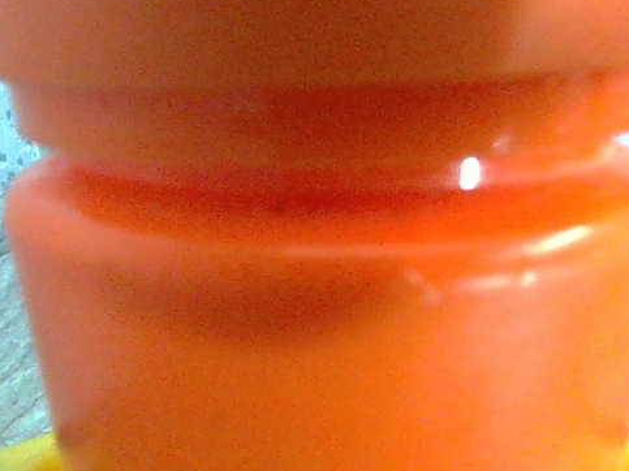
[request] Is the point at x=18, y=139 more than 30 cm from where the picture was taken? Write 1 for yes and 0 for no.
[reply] 1
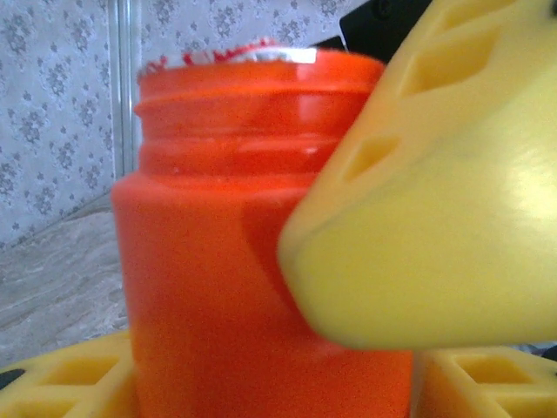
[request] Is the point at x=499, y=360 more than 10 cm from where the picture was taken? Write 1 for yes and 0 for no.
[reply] 0
